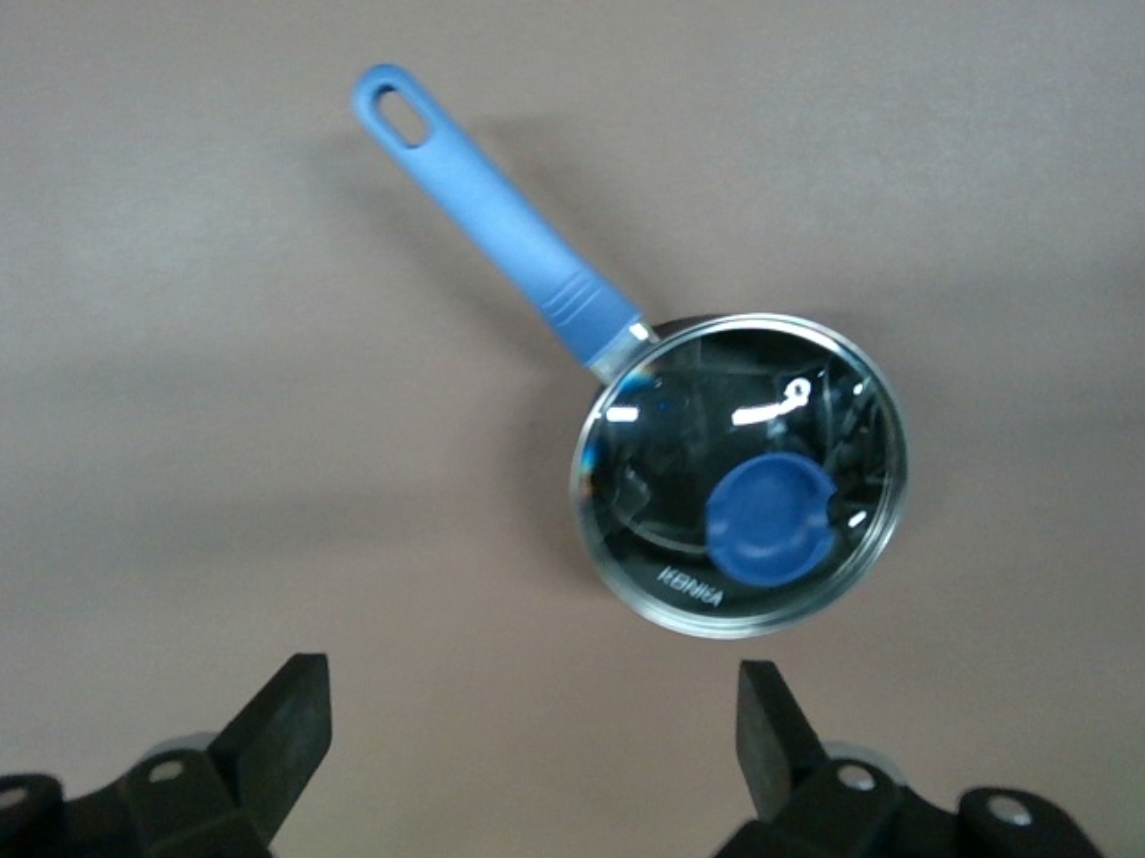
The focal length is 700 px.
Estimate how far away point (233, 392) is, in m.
0.416
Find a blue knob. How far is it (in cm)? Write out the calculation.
Pixel: (766, 517)
Opposite edges: (770, 453), (770, 587)
Size in the image = 587 − 453 = 134 px
Physical size ≈ 6.0 cm
Distance from the camera = focal length × physical size / size in the image = 700 × 6.0 / 134 = 31.3 cm
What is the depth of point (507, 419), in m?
0.423
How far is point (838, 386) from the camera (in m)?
0.326
